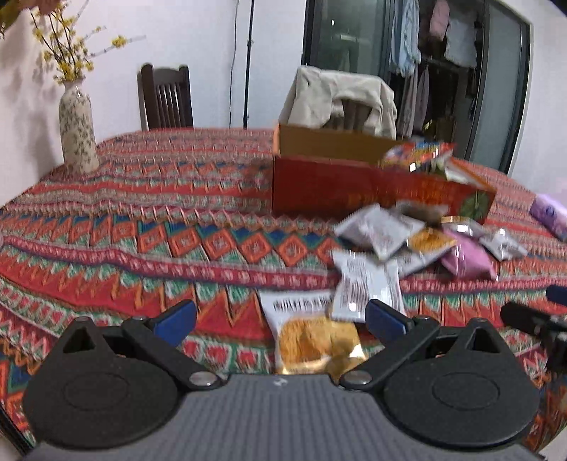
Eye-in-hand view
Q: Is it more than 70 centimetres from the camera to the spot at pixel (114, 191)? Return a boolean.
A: false
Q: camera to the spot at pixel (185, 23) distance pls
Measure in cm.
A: 86.1 centimetres
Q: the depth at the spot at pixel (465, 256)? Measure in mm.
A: 225 millimetres
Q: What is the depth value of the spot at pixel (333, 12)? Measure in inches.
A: 57.6 inches
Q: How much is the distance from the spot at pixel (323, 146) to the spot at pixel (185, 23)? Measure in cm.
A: 103.5 centimetres
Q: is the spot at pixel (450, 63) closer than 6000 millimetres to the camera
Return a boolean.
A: true
